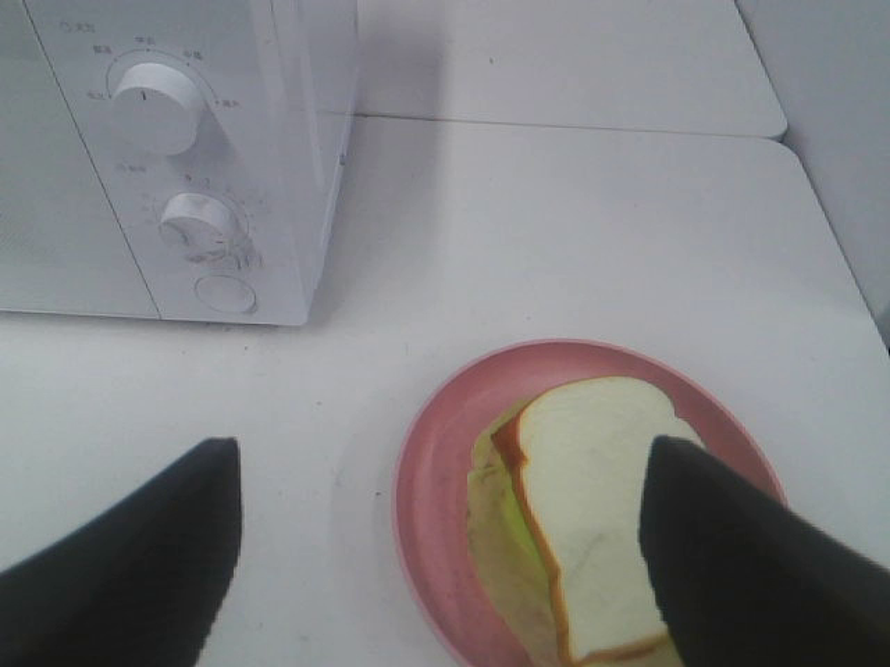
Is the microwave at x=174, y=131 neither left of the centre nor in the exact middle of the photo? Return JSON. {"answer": "no"}
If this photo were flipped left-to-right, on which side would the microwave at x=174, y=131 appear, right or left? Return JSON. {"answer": "right"}
